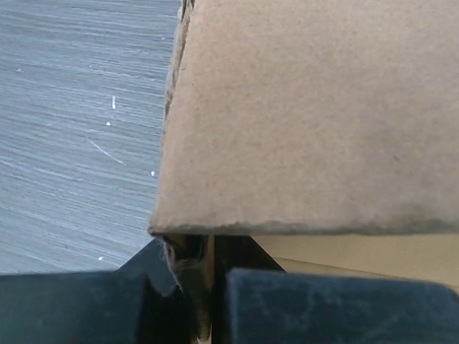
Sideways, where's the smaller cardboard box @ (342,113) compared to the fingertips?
It's 1.1 inches to the right.
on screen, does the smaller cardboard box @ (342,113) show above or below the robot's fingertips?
The smaller cardboard box @ (342,113) appears above the robot's fingertips in the picture.
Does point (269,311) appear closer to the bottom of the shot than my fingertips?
Yes.
